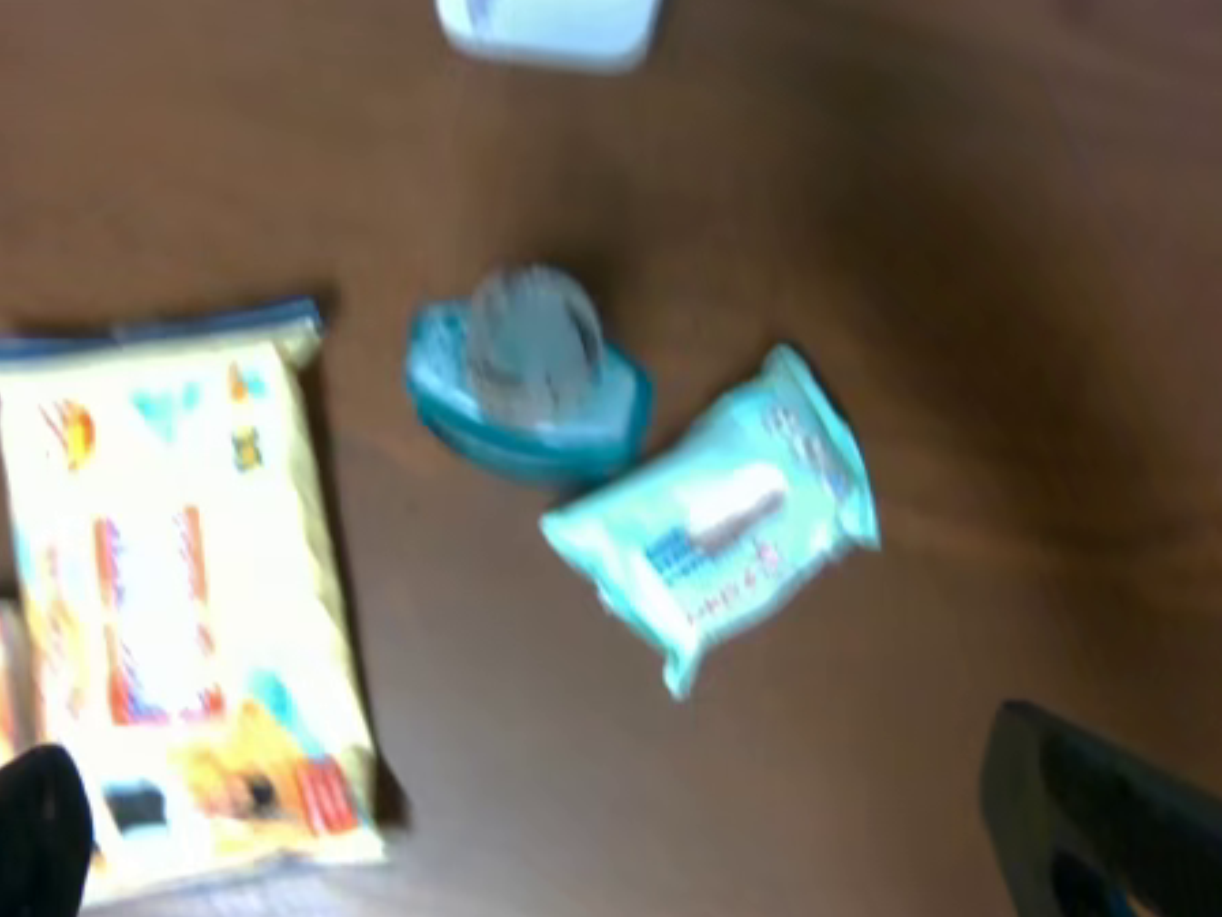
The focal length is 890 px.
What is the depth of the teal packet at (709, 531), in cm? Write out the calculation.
True span ≈ 11.9 cm
Edges: (609, 610), (846, 426)
Apparent span = √((846 − 609)² + (610 − 426)²) = 300 px
Distance from the camera = focal length × true span / apparent span = 890 × 11.9 / 300 = 35.3 cm
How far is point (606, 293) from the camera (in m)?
0.377
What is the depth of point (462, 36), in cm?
37.5
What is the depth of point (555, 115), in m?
0.384
